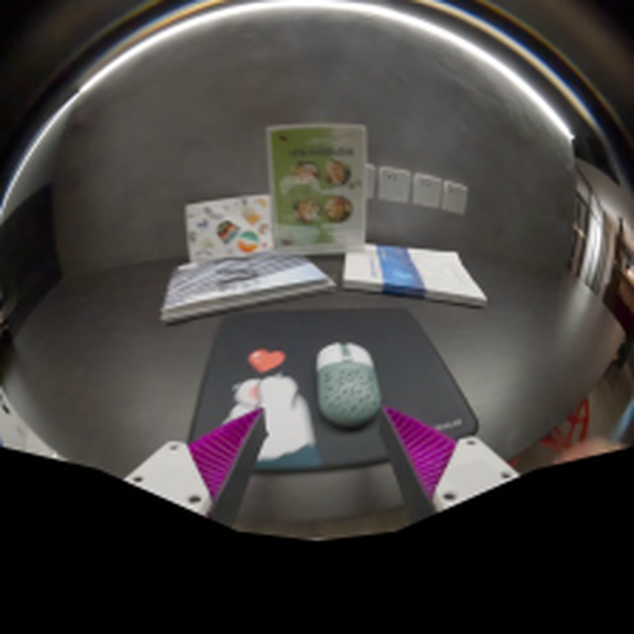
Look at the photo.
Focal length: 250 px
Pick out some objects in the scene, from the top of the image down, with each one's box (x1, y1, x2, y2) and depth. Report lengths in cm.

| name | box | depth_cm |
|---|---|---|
| green framed sign | [266, 125, 368, 255] | 47.0 |
| white wall socket | [379, 167, 410, 204] | 56.3 |
| white wall socket | [413, 173, 444, 209] | 57.4 |
| white wall socket | [442, 181, 467, 215] | 58.8 |
| white patterned card | [184, 195, 275, 263] | 55.4 |
| white blue book | [342, 243, 487, 306] | 48.2 |
| stack of magazines | [161, 252, 337, 323] | 41.8 |
| black mouse pad | [190, 309, 478, 470] | 28.4 |
| green computer mouse | [317, 342, 382, 427] | 23.5 |

